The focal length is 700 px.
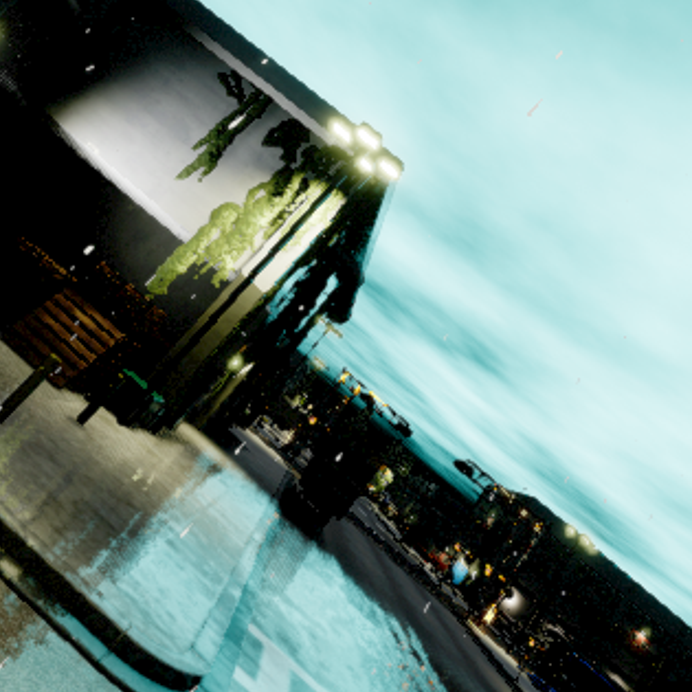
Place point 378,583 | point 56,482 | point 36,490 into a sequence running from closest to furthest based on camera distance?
point 36,490
point 56,482
point 378,583

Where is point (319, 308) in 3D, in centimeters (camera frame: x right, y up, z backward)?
(-149, 260, -4103)

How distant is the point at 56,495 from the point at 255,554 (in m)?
7.51

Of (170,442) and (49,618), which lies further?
(170,442)

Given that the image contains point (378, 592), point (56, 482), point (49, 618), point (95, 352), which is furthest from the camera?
point (378, 592)

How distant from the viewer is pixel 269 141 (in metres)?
21.7

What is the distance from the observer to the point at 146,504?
13.8m

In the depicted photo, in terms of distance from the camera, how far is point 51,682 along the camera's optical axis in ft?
23.5

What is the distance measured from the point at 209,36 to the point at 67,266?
9.65 meters

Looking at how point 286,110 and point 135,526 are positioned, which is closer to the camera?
point 135,526

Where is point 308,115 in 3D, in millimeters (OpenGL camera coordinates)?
(-1172, 7285, -20902)

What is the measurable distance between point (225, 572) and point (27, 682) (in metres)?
7.15

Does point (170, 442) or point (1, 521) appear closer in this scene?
point (1, 521)

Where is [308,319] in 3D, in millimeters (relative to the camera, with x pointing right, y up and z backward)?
(-2110, 1965, -40966)

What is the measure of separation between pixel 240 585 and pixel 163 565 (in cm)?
268

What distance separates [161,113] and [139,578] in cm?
1589

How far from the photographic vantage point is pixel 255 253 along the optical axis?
21412mm

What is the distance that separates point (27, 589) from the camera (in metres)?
8.08

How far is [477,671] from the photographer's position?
1342 inches

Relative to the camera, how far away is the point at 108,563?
982cm

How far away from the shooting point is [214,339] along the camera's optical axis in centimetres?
2060

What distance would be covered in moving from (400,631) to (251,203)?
15.7 metres

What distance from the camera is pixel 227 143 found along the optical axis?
71.0 ft
